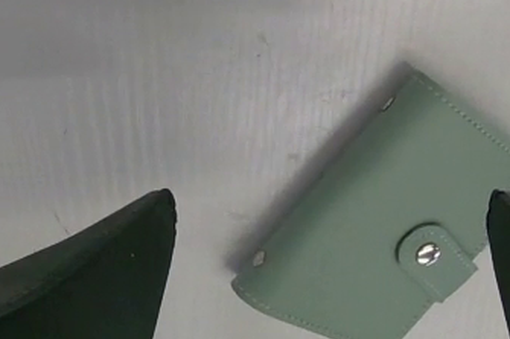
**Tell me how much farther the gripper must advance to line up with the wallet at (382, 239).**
2.9 cm ahead.

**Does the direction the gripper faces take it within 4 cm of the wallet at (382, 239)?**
No.

